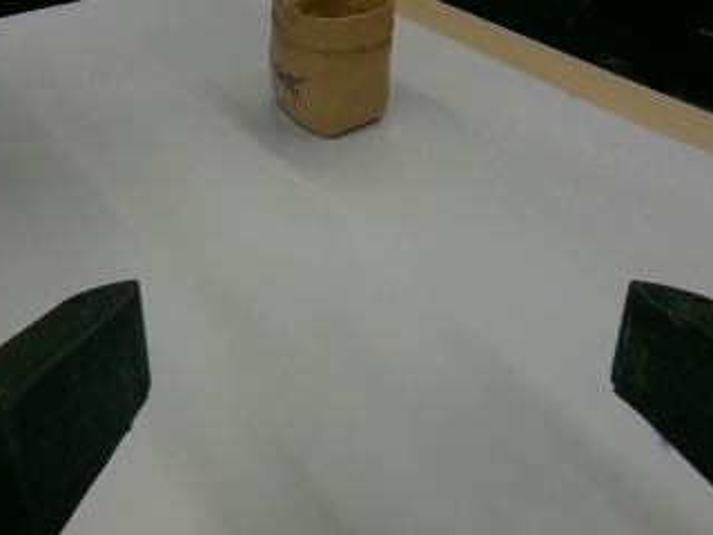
Q1. Point column 181, row 117 and the cup at column 333, row 59: distance, in inches?
A1. 4.7

Q2. Find the distance between point column 181, row 117 and the camera. Measure in inches.
A2. 13.0

Q3. What is the Euclidean distance between point column 462, row 464 and point column 397, row 152, in inches?
A3. 7.7

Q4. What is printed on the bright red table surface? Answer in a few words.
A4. The surface is white, not red.

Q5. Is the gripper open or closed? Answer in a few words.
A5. It is open.

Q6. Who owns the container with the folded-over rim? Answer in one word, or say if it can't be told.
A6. Unknown

Q7. the cup at column 333, row 59 or point column 34, row 41 nearer to camera
A7. cup at column 333, row 59

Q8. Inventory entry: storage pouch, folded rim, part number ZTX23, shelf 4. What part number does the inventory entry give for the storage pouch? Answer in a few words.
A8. ZTX23

